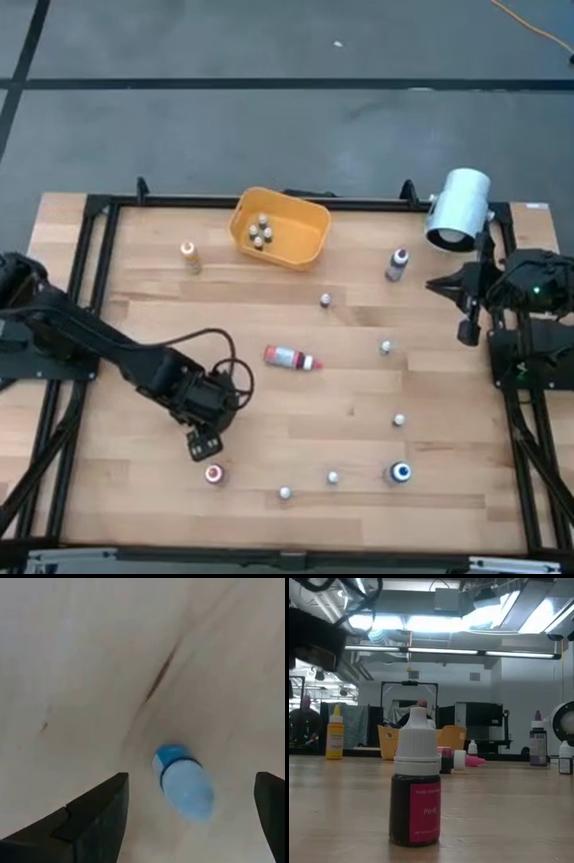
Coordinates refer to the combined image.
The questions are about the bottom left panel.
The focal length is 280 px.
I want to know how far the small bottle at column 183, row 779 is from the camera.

Close to 0.107 m.

